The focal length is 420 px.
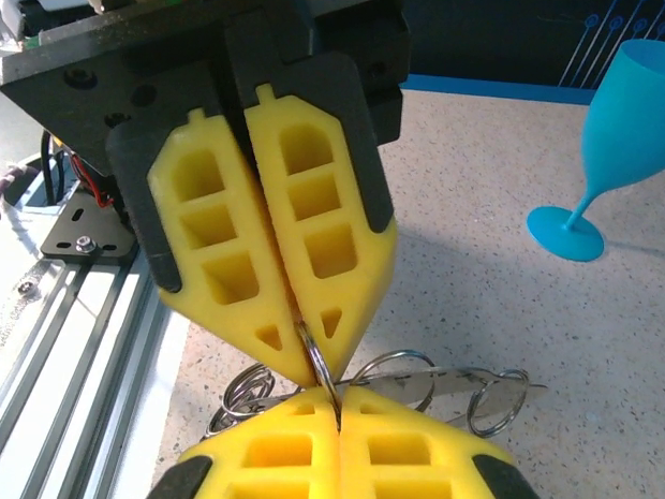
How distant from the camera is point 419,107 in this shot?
0.56 m

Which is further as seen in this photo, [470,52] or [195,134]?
[470,52]

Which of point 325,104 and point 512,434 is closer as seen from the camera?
point 325,104

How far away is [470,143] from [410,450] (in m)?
0.49

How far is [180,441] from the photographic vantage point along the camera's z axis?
0.25 metres

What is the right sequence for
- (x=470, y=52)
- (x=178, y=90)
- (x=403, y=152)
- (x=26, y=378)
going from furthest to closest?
(x=470, y=52) > (x=403, y=152) > (x=26, y=378) > (x=178, y=90)

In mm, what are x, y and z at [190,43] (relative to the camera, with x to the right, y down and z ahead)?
(-32, -46, 94)

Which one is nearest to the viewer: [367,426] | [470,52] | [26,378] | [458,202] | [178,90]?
[367,426]

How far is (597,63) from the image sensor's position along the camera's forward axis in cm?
64.4

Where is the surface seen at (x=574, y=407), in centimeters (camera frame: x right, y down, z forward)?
(16.7, 10.9, 28.5)

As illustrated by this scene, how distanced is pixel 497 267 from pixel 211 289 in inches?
12.92

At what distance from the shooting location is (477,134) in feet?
1.72

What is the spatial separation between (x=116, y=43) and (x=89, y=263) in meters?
0.28

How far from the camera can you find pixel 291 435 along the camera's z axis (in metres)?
0.07

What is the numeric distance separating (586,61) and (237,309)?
29.55 inches

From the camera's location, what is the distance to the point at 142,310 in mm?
311

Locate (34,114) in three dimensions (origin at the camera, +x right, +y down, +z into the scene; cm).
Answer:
(-7.0, -3.2, 9.9)

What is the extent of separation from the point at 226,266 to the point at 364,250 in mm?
30

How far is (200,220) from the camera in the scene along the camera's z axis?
3.59 inches

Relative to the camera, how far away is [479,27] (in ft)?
1.98

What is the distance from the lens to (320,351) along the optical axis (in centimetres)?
8.9

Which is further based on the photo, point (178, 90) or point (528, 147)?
point (528, 147)

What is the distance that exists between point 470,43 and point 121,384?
2.057ft
